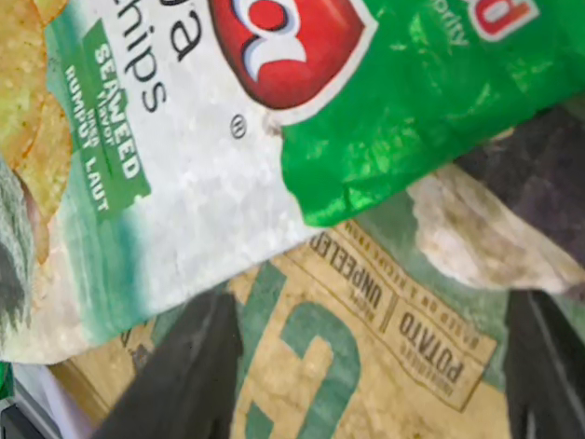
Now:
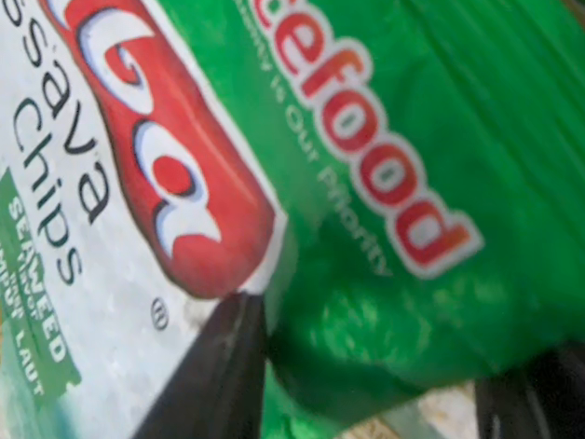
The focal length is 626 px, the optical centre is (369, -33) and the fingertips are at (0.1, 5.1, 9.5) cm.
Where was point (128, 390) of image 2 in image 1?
[197, 194]
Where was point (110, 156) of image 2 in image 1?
[205, 5]
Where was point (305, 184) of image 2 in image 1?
out of view
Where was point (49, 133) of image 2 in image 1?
out of view
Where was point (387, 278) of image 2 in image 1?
[463, 46]
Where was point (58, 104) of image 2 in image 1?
out of view
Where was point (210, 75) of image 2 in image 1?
out of view
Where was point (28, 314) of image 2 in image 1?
[103, 142]
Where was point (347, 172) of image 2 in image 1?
out of view
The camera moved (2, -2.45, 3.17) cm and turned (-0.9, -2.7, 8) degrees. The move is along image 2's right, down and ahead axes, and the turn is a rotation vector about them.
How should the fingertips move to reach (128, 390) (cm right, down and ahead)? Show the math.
Match in image 1: (197, 194)
Lens distortion: small
Corrected for the turn = (197, 194) rotated by (0.9, 2.7, -8) degrees = (261, 200)
Shift in y = 200 - 390 = -190 px
Pixels from centre = 200 - (-33) = 233 px
Depth = (focal length * move down - pixels from centre * move ahead) / shift = (626 * (-2.45) - 233 * 3.17) / (-190) = (-1533.7 - 738.61) / (-190) = -2272.31 / (-190) = 12.0 cm
Right of the camera: about -4.6 cm
Down from the camera: about 7.6 cm
From the fingertips = (right, down, depth) - fingertips = (-4.6, 7.6, 12.0) - (0.1, 5.1, 9.5) = (-4.7, 2.5, 2.5) cm
Between the fingers? no
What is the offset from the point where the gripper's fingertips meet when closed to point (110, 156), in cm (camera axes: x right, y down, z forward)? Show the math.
Match in image 1: (205, 5)
Lens distortion: small
Corrected for the turn = (205, 5) rotated by (0.9, 2.7, -8) degrees = (242, 15)
Shift in y = 15 - 156 = -141 px
Pixels from centre = 15 - (-33) = 48 px
Depth = (focal length * move down - pixels from centre * move ahead) / shift = (626 * (-2.45) - 48 * 3.17) / (-141) = (-1533.7 - 152.16) / (-141) = -1685.86 / (-141) = 12.0 cm
Right of the camera: about -4.9 cm
Down from the camera: about 3.3 cm
From the fingertips = (right, down, depth) - fingertips = (-4.9, 3.3, 12.0) - (0.1, 5.1, 9.5) = (-5.0, -1.8, 2.5) cm
Between the fingers? no
